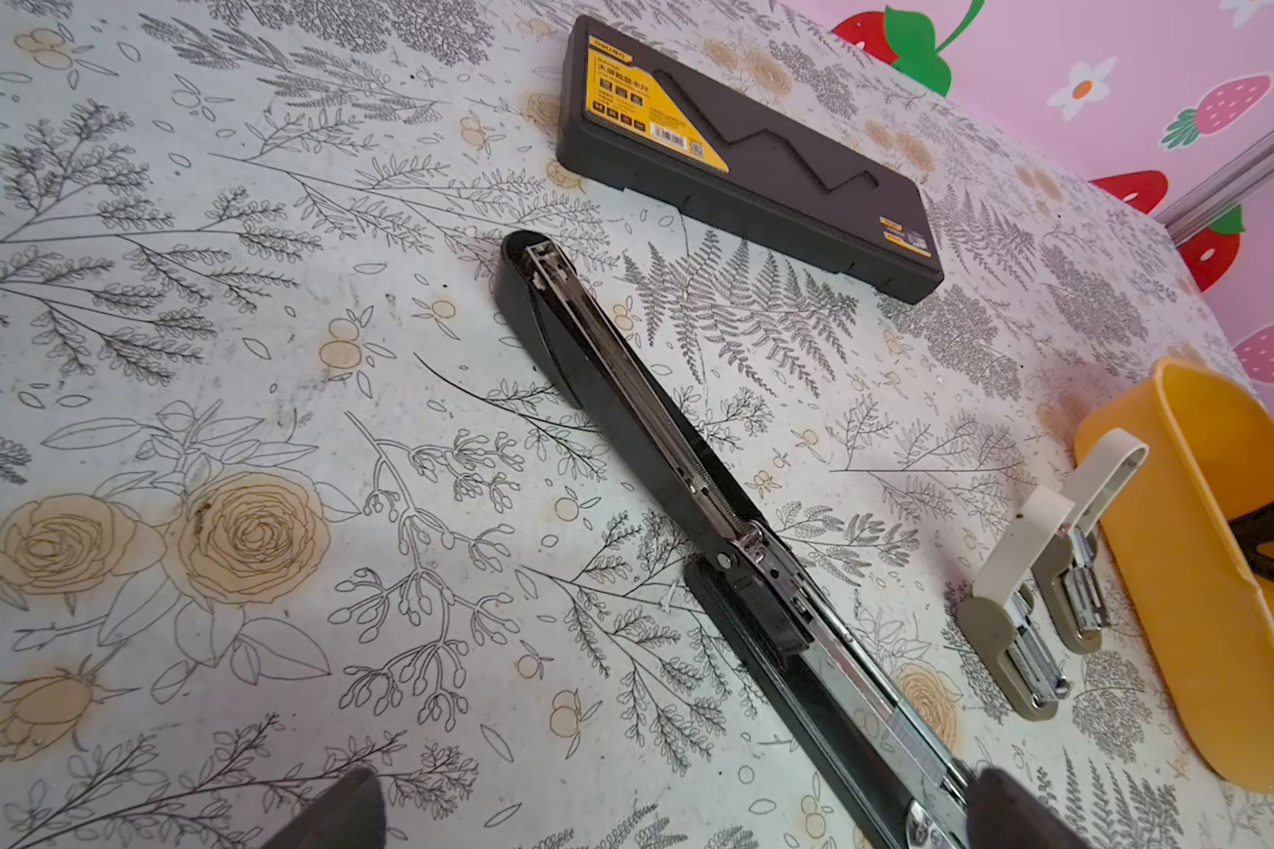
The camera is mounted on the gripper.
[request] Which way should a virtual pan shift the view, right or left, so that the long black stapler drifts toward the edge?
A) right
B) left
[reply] B
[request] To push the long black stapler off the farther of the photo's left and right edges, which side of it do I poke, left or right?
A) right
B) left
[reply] A
